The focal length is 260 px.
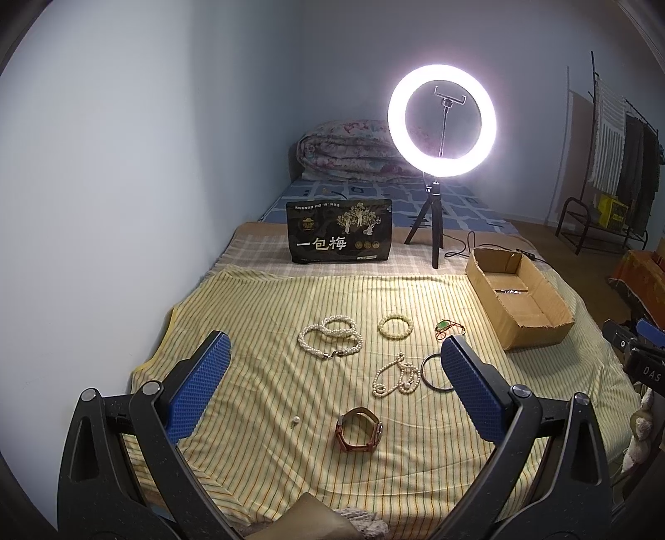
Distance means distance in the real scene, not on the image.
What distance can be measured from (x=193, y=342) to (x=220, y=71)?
64.7 cm

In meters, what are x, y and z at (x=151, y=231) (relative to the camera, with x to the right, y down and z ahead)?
(-0.326, -0.055, 0.373)

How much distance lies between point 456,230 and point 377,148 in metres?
0.683

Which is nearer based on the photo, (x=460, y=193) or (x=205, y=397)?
(x=205, y=397)

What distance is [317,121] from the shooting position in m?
1.553

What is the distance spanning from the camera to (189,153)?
1.491ft

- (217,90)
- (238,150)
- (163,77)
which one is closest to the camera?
(163,77)

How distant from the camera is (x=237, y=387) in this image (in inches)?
12.70

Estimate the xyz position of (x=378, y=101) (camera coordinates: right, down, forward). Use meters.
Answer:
(0.293, -1.050, 1.426)

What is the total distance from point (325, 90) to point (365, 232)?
4.512 feet

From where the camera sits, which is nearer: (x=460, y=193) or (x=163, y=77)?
(x=163, y=77)

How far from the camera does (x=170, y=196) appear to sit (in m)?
0.417

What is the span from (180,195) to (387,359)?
50.0 cm

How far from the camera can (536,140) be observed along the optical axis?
1425mm

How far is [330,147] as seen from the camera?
1.218m

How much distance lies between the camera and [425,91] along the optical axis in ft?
1.444

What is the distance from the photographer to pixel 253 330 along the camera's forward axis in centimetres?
41.8
